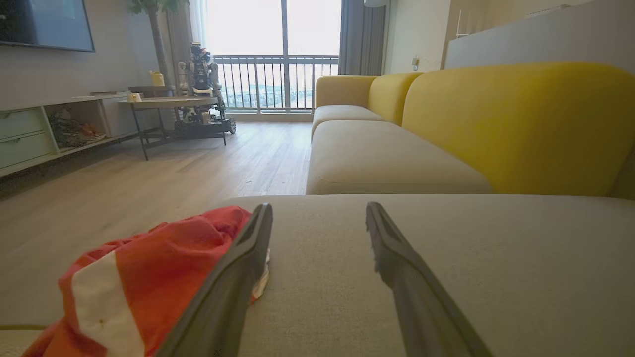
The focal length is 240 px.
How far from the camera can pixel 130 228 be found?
1078mm

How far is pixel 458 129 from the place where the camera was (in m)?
0.99

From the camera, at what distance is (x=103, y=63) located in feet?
7.61

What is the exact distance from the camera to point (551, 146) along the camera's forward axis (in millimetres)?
635

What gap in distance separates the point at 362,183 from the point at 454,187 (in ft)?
0.89

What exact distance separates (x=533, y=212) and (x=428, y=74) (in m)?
1.21

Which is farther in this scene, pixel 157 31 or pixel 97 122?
pixel 157 31

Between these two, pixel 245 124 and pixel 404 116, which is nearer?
pixel 404 116

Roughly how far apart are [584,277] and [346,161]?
61.6 cm

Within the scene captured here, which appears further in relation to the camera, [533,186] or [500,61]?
[500,61]

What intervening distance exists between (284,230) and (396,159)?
1.787 feet

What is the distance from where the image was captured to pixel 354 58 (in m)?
3.54

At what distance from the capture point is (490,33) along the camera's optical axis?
4.127 feet

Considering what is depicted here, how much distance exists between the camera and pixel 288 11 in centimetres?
351.7

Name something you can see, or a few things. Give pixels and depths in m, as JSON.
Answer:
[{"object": "garment", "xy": [149, 282], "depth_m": 0.214}]

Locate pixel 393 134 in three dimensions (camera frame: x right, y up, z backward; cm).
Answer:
(38.3, 27.7, -122.7)

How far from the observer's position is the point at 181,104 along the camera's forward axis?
2.00 metres

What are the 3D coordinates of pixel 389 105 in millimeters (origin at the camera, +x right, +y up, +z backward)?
(574, 665, -1939)
